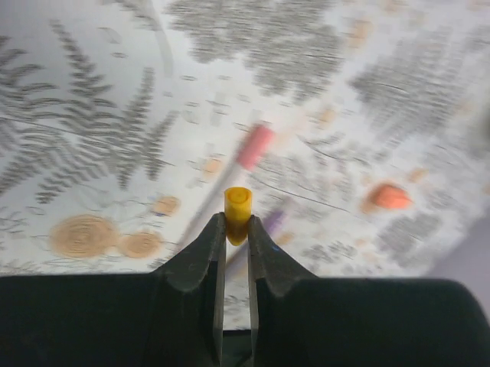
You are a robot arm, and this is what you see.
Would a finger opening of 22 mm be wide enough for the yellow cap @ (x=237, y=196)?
Yes
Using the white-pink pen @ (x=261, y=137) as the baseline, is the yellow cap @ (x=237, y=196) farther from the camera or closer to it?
Closer
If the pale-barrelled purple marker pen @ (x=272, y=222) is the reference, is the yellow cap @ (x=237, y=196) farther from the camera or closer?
Closer
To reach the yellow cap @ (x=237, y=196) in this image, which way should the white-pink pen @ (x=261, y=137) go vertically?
Down
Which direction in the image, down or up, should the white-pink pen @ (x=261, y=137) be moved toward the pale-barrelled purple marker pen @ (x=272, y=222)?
Down
